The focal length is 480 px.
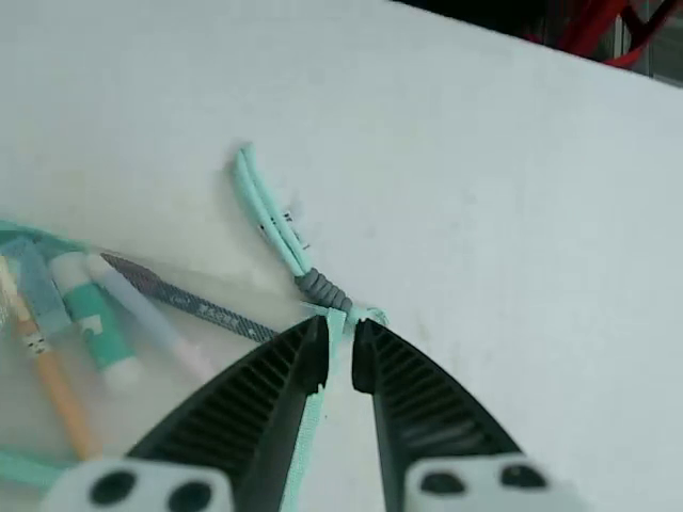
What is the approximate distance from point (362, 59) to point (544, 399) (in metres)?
0.257

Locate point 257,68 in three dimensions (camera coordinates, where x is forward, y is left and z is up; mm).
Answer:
(326, 63, 127)

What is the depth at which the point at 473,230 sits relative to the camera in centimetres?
32.2

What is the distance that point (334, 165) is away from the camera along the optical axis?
0.317 metres

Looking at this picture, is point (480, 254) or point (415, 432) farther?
point (480, 254)

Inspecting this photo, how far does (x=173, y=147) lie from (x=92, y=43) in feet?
0.298

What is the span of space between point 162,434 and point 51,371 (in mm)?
203

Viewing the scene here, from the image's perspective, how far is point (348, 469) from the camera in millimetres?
271

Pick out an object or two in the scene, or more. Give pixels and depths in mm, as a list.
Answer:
- teal strap (268, 208): 292 mm

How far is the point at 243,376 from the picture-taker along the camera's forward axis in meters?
0.109

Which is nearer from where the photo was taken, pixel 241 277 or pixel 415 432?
pixel 415 432

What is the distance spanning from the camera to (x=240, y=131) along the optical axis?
1.026 ft

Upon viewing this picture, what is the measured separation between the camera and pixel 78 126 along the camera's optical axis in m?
0.298

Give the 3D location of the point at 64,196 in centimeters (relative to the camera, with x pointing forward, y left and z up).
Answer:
(28.6, 17.0, 3.5)

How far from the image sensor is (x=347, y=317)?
11.33 inches

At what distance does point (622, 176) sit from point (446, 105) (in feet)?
0.461

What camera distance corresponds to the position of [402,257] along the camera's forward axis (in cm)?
30.8
